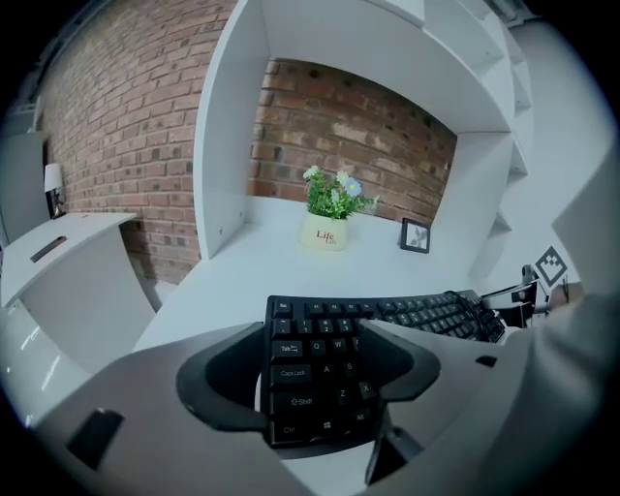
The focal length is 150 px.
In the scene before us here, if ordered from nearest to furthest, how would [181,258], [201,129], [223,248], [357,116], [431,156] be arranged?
[201,129]
[223,248]
[357,116]
[431,156]
[181,258]

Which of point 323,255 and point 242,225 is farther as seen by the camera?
point 242,225

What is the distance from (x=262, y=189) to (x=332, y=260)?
0.34 meters

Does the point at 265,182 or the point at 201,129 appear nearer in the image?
the point at 201,129

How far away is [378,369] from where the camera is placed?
0.203ft

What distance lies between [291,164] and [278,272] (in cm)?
36.8

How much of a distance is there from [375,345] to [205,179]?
0.27 m

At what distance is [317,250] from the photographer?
0.34 metres

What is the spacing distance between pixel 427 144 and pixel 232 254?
773 millimetres

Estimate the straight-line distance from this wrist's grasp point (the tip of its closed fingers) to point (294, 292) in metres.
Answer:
0.11

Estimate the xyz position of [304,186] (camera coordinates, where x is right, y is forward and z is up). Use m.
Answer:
(-0.019, 0.471, 0.212)

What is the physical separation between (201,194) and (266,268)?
0.16m

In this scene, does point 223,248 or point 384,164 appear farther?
point 384,164

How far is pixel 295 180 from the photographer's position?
45.9 centimetres

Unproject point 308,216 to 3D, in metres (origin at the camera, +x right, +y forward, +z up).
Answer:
(-0.004, 0.322, 0.073)

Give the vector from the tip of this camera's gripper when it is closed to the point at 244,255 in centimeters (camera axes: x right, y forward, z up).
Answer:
(-13.4, 15.7, 4.1)

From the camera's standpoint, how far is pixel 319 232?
0.32 metres

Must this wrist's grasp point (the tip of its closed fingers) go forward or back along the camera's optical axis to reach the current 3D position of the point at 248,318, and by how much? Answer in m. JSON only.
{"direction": "forward", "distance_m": 0.045}

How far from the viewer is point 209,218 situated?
210 millimetres

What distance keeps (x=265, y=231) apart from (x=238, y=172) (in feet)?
0.53

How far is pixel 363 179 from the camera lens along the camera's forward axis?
0.48 m

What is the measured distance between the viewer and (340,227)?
1.061 ft

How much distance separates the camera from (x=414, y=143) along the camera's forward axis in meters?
0.42

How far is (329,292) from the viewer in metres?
0.23

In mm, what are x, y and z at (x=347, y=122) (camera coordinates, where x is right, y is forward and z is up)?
(121, 380, 412)

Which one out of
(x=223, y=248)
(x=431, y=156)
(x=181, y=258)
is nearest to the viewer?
(x=223, y=248)

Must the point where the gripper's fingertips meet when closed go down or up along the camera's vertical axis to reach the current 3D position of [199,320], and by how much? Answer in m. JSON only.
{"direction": "down", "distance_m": 0.028}
